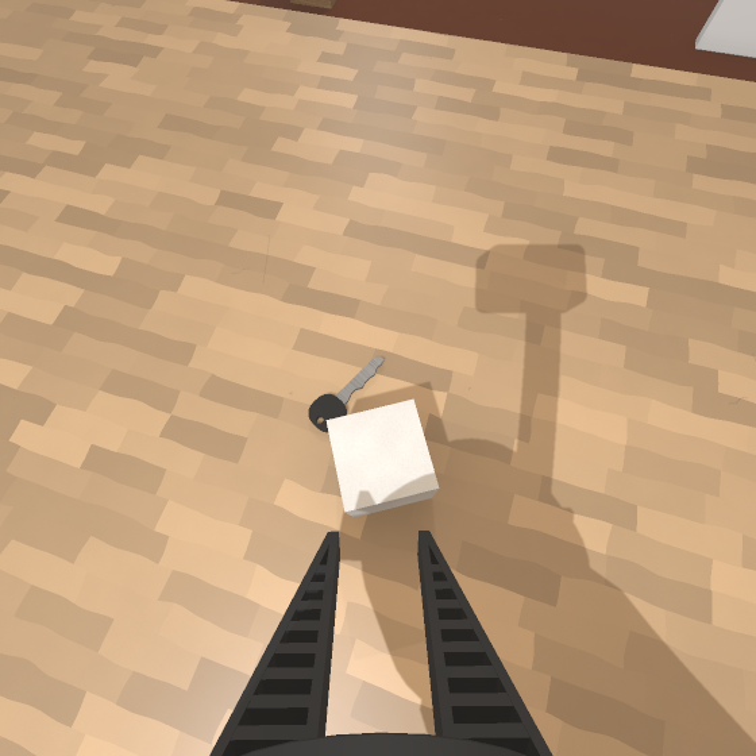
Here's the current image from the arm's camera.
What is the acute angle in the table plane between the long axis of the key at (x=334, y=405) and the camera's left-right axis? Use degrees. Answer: 46
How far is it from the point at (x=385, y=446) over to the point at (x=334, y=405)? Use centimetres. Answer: 5
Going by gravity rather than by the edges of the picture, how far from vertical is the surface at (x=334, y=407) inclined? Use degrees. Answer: 89
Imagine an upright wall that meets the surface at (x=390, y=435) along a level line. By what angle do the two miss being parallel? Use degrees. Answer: 90
